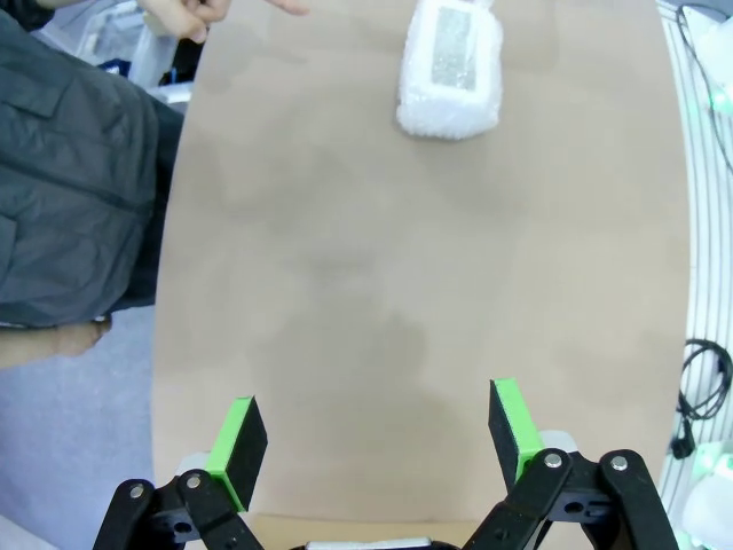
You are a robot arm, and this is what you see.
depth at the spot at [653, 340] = 39 centimetres
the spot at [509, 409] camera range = 12 centimetres
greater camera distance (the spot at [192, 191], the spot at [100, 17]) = The spot at [100, 17]
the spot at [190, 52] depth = 126 centimetres
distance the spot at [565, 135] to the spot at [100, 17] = 203 centimetres
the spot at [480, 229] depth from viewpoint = 40 centimetres
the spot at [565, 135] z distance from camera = 40 centimetres
